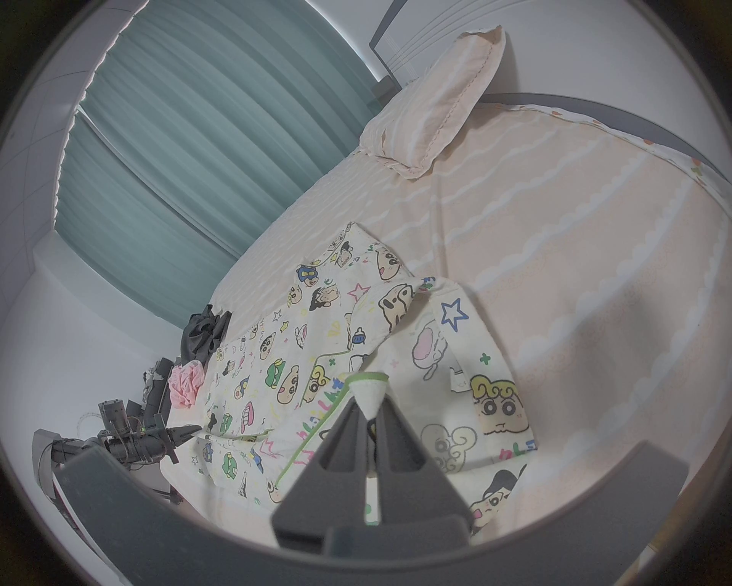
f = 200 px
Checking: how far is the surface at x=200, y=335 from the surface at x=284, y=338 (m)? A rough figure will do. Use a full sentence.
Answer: A string stretched from the surface at x=200, y=335 to the surface at x=284, y=338 would measure 0.55 metres.
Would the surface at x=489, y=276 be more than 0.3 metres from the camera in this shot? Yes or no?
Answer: No
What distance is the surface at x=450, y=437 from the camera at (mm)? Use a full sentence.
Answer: Looking through the camera, the surface at x=450, y=437 is about 112 millimetres away.
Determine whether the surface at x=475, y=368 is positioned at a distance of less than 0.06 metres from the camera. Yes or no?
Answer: No
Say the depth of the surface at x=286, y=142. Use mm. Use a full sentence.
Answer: The estimated depth of the surface at x=286, y=142 from the camera is 1108 millimetres.
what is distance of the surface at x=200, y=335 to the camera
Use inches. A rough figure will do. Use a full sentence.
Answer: In this image, the depth of the surface at x=200, y=335 is roughly 23 inches.
